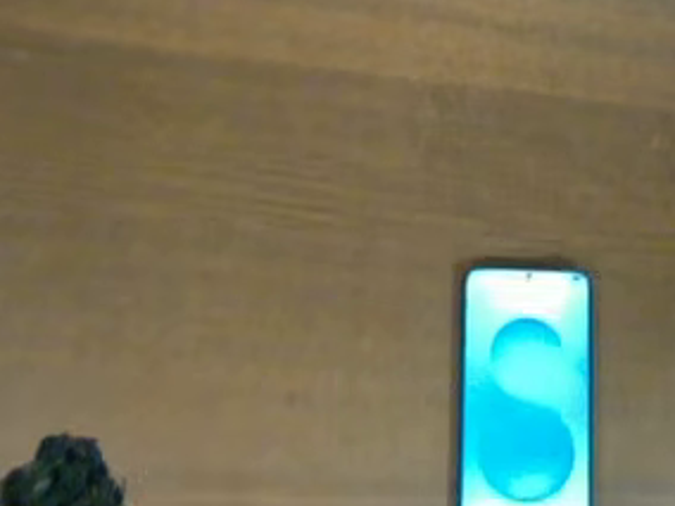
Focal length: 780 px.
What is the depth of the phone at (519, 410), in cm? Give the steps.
Physical size ≈ 7.4 cm
Opposite edges: (462, 410), (590, 410)
Apparent size = 590 - 462 = 128 px
Distance = focal length · physical size / apparent size = 780 · 7.4 / 128 = 45.1 cm
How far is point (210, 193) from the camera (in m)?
0.441
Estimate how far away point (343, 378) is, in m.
0.434
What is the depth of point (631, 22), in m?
0.490
